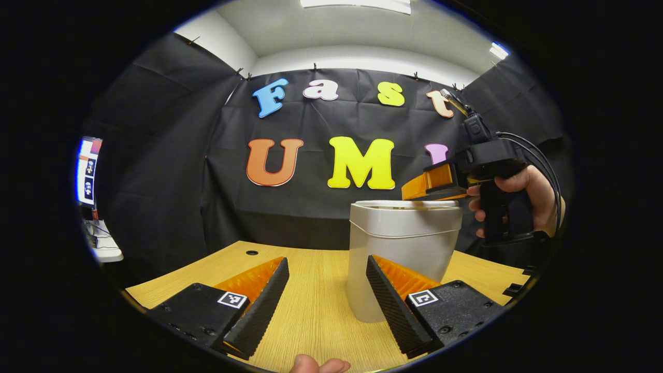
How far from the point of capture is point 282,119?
2.770ft

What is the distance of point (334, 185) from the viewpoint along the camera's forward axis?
0.785 meters

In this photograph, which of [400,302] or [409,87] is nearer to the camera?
[400,302]

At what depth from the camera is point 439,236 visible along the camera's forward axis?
0.675 ft

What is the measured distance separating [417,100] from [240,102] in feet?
3.909

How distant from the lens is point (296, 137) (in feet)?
2.723

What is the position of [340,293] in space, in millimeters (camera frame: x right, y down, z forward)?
(29, 295, 341)

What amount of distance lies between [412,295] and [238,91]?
132.5 cm

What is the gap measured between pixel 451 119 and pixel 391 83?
50.6cm

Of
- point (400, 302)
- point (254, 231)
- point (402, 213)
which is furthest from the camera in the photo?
point (254, 231)

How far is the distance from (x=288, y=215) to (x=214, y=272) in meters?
0.461

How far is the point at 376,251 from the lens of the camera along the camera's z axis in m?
0.214

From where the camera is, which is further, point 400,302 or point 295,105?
point 295,105

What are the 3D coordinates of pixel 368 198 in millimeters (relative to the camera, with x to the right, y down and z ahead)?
(191, 43, 785)

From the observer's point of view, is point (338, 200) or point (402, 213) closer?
point (402, 213)

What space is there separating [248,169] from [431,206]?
2.680 ft

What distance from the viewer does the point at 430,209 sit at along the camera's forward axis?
8.05 inches

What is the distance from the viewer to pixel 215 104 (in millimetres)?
721

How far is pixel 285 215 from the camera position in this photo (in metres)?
0.754

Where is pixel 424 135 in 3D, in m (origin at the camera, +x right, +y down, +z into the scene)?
(0.578, -0.372, 0.829)

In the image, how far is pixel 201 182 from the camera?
0.709 metres

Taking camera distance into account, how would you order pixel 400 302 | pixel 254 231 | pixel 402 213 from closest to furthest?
pixel 400 302, pixel 402 213, pixel 254 231

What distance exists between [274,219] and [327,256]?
0.320 m
